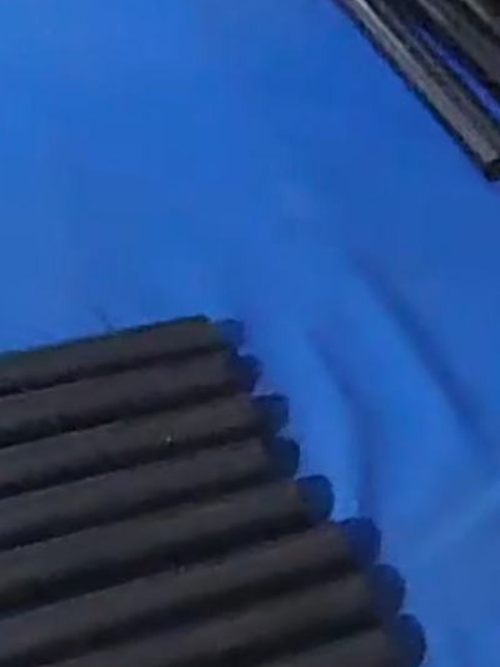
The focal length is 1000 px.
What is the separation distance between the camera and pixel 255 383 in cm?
49.1

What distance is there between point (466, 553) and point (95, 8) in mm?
502

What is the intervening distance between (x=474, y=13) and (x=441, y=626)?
1.391ft

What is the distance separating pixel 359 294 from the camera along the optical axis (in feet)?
1.787

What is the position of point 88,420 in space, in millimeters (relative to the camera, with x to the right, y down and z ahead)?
(-77, 42, 485)

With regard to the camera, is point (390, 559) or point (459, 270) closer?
point (390, 559)

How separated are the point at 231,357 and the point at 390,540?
0.397 ft

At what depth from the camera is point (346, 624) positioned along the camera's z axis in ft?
1.309

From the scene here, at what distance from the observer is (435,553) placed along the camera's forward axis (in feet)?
1.427

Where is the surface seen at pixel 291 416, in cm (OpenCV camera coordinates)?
(2.0, 4.0, 47.7)

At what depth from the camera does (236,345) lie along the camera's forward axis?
0.508 m

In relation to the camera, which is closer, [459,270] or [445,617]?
[445,617]

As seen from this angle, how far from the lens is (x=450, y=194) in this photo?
59.2 cm

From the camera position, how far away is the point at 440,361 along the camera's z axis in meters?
0.509

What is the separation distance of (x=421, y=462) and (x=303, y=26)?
0.371 metres

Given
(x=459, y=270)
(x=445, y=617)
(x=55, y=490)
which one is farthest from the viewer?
(x=459, y=270)

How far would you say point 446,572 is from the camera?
16.86 inches

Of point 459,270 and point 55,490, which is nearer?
point 55,490

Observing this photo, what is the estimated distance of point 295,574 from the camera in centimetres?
41.7

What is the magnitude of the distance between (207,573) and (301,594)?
42 mm

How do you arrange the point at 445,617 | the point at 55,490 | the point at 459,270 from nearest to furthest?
the point at 445,617, the point at 55,490, the point at 459,270

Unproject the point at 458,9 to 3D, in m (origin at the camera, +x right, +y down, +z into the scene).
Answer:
(0.137, -0.211, 0.672)

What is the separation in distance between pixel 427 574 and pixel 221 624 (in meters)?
0.094
